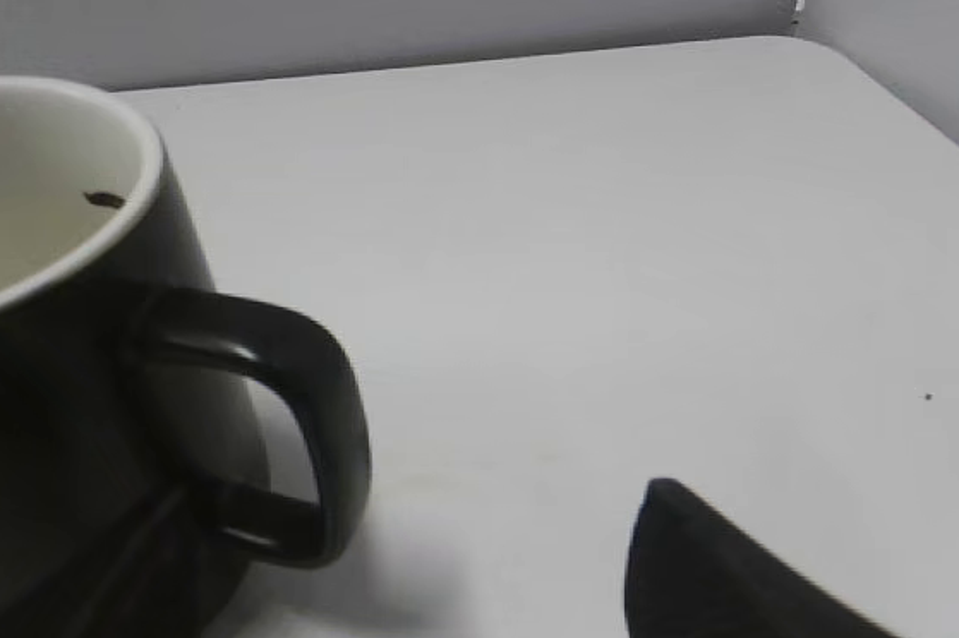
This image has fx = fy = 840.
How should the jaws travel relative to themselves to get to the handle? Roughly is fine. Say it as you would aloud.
Two centimetres left, three centimetres up, one centimetre forward.

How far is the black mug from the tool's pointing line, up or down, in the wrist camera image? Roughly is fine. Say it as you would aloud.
Three centimetres up.

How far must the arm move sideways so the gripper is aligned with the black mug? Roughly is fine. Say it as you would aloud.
Five centimetres left.

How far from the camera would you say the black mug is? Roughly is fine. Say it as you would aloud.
Eleven centimetres.

